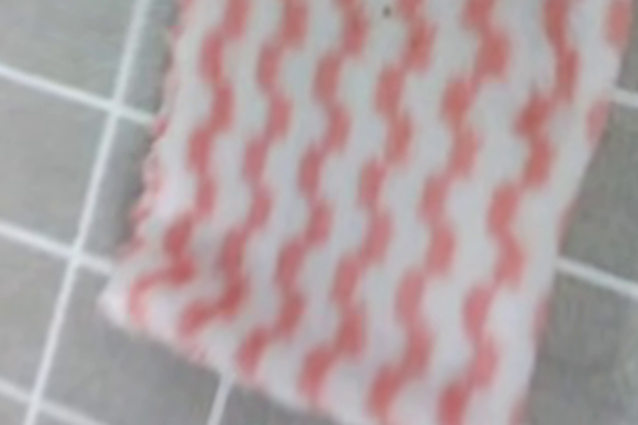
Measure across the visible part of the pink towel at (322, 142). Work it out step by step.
True span ~ 10.5 cm
Endpoints: (164, 104), (572, 202)
Span in the image = sqrt((572 - 164)**2 + (202 - 104)**2) = 420 px
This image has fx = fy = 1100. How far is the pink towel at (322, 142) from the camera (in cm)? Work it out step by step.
Distance from the camera = focal length * true span / span in the image = 1100 * 10.5 / 420 = 27.5 cm
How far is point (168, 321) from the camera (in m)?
0.279
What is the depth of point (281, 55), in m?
0.271
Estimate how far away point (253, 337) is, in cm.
27.2
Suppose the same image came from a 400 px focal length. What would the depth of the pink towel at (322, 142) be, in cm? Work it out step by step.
Distance from the camera = focal length * true span / span in the image = 400 * 10.5 / 420 = 10.0 cm
